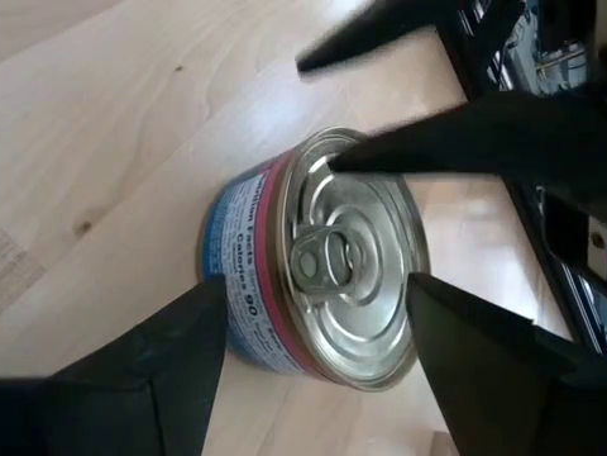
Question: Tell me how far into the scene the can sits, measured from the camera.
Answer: 0.121 m.

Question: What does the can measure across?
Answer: 0.087 m.

